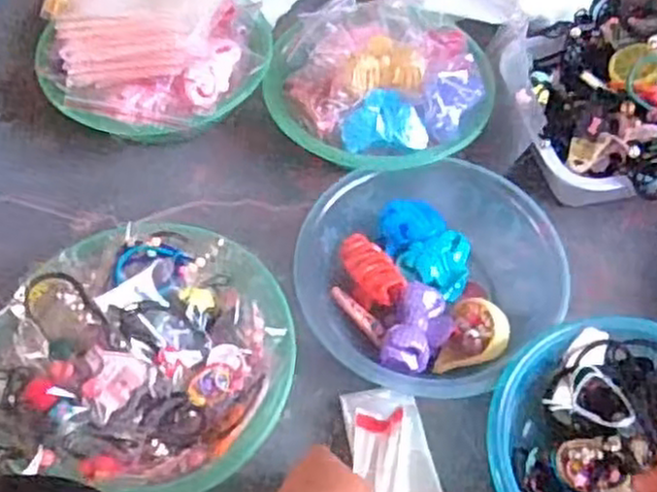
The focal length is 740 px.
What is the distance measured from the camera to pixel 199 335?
602 mm

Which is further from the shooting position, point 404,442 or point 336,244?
point 336,244

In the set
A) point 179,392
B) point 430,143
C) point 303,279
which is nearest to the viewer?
point 179,392

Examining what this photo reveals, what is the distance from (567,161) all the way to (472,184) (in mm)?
96

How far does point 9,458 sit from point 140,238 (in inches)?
7.64

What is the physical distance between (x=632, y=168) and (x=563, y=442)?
0.275m

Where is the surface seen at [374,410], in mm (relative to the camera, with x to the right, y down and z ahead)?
(40, 141, 637)

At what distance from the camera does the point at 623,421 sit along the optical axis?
1.899ft

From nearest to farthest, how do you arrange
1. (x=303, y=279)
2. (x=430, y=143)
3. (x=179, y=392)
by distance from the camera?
(x=179, y=392)
(x=303, y=279)
(x=430, y=143)

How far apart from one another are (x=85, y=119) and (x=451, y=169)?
369 millimetres

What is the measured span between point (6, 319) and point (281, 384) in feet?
0.746

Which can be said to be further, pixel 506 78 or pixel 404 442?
pixel 506 78

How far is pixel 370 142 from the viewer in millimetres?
720

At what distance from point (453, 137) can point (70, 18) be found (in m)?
0.384

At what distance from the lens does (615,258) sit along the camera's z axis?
752 mm

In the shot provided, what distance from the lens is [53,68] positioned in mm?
750

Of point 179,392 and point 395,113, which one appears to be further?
point 395,113

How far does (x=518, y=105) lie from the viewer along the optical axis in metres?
0.742

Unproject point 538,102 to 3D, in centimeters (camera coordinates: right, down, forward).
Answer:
(21.1, -14.5, 72.7)

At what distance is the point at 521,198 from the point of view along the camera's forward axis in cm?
70.9

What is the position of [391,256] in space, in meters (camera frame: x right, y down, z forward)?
(0.061, 0.010, 0.704)

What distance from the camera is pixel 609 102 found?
0.703 meters

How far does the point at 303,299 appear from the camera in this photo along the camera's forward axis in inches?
25.81
